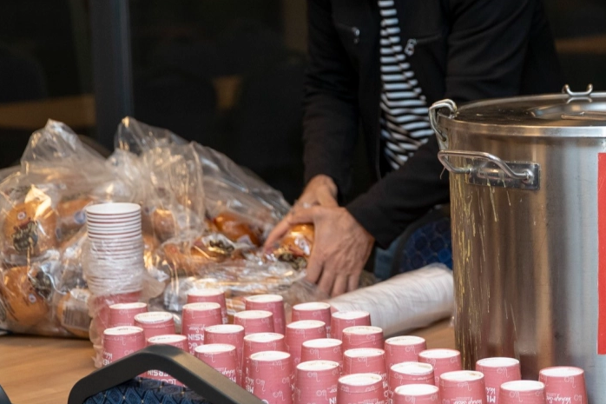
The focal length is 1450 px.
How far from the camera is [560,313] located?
1473 mm

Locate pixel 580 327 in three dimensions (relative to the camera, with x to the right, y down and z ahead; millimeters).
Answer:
(281, 128, 1462)

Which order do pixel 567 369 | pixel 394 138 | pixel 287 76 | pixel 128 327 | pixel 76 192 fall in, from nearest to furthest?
pixel 567 369 < pixel 128 327 < pixel 76 192 < pixel 394 138 < pixel 287 76

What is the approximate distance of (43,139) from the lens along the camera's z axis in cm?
241

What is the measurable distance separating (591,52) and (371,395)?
5.58ft

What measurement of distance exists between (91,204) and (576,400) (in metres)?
0.97

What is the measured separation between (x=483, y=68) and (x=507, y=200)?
932 millimetres

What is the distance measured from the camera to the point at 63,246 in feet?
7.01

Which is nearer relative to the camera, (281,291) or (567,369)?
(567,369)

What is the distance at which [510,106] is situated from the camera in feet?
5.41

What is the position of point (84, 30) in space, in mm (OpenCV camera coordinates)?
(-595, -469, 4047)

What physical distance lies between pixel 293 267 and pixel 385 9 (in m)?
0.64

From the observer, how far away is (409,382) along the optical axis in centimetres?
149

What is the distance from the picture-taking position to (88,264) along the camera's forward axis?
205 centimetres

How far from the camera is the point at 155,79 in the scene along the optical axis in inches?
154

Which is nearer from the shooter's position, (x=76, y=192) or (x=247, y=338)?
(x=247, y=338)

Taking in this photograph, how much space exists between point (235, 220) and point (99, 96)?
178 cm

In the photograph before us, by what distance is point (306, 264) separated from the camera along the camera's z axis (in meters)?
2.22

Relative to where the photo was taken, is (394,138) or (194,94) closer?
(394,138)

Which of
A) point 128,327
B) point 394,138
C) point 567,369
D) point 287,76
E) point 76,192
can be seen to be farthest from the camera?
point 287,76

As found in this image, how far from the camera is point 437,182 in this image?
90.9 inches

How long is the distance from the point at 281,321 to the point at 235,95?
6.54 ft

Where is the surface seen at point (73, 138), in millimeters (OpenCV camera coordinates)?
(-374, -104, 2427)
